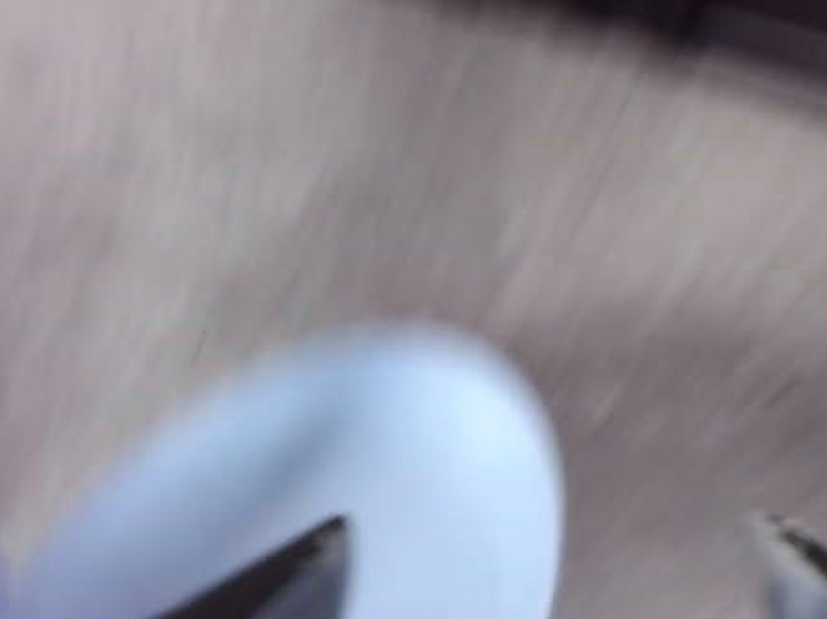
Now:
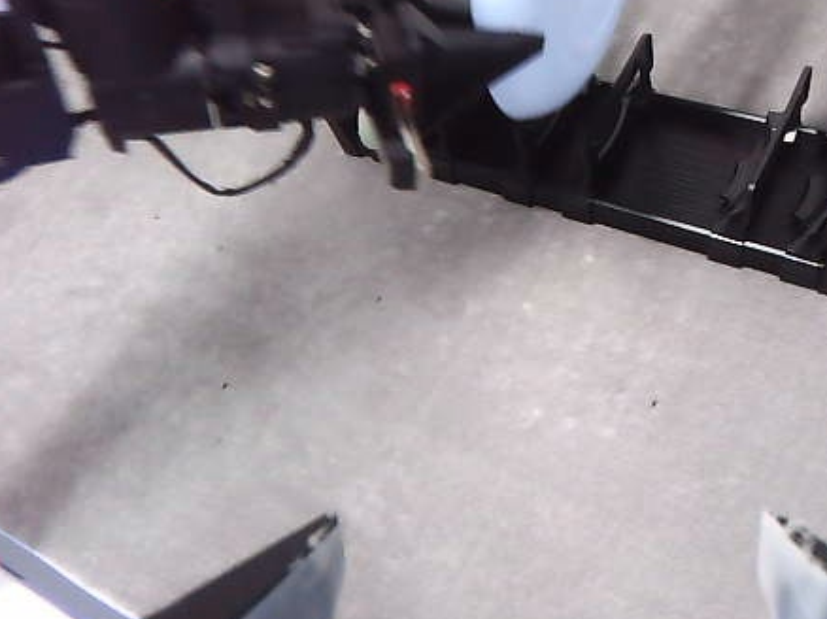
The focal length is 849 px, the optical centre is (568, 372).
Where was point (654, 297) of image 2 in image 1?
[786, 202]
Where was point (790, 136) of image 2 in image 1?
out of view
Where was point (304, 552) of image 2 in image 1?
on the gripper
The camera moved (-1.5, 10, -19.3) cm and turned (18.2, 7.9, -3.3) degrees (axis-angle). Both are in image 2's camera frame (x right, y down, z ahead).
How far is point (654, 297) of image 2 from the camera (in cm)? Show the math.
Match in image 1: (786, 202)
Lens distortion: small
Without the rotation = (786, 202) rotated by (-18.2, -7.9, 3.3) degrees = (664, 485)
Shift in y = 485 - 297 = 188 px
Pixels from centre = 485 - 372 = 113 px
Depth = (focal length * move down - pixels from centre * move ahead) / shift = (849 * 10 - 113 * (-19.3)) / 188 = (8490 - (-2180.9)) / 188 = 10670.9 / 188 = 56.8 cm
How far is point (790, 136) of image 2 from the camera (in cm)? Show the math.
Match in image 1: out of view, so can't triangulate
Depth by eye ≈ 58.9 cm
